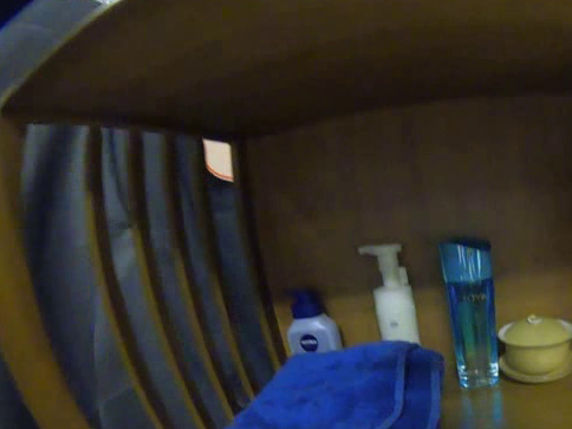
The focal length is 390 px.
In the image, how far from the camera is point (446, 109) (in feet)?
1.448

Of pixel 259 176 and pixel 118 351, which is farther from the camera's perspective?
pixel 259 176

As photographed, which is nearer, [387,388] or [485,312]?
[387,388]

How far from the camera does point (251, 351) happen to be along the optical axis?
17.89 inches

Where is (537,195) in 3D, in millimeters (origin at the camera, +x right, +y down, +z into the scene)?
(286, -40, 389)

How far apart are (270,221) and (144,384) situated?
0.295 metres

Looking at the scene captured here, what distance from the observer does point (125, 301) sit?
1.011ft

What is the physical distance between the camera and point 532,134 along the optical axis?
1.296 feet

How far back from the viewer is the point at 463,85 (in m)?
0.386

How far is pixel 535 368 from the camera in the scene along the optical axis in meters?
0.301

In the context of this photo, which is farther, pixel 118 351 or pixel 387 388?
pixel 118 351

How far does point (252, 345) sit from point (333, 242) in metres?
0.179

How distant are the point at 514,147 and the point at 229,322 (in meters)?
0.408

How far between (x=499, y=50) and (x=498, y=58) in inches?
0.79

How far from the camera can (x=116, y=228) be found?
1.053ft

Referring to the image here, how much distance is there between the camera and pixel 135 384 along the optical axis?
0.287 metres

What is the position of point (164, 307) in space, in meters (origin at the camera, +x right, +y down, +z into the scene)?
(-0.119, 0.089, 0.346)

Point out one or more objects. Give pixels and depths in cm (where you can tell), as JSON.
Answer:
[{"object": "folded blue towel", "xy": [342, 408], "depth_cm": 25.7}, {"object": "white pump bottle", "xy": [392, 296], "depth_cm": 41.2}, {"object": "small blue-capped bottle", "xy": [312, 326], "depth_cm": 44.4}, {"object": "tall clear blue bottle", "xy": [470, 313]}, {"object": "saucer", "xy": [541, 378], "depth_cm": 29.6}]
